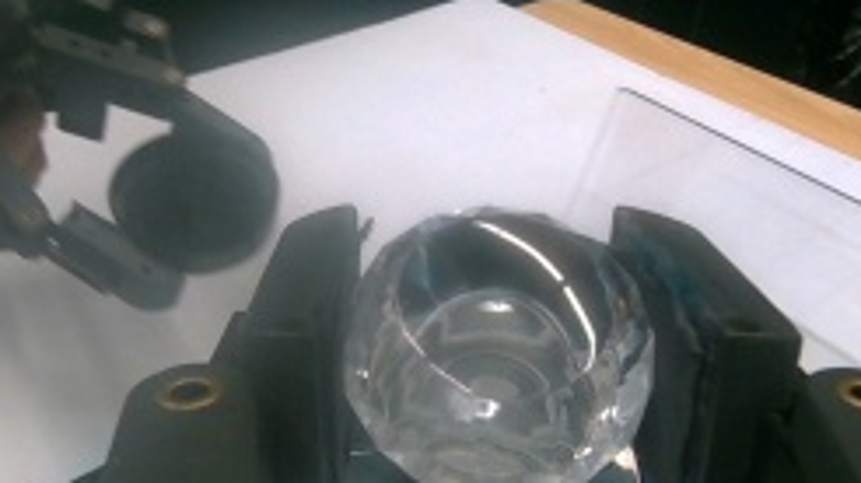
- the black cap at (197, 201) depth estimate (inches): 9.5
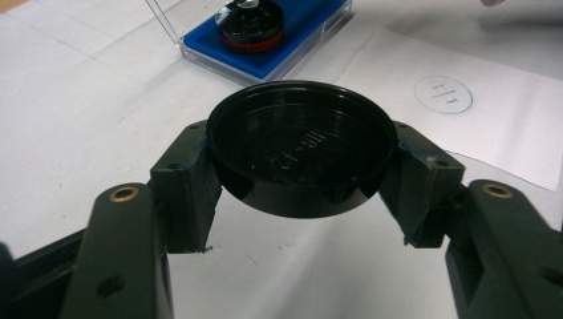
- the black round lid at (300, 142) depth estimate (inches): 4.3
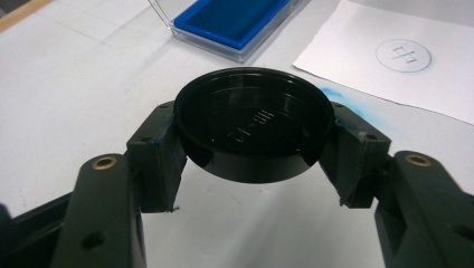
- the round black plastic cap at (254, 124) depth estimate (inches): 3.6
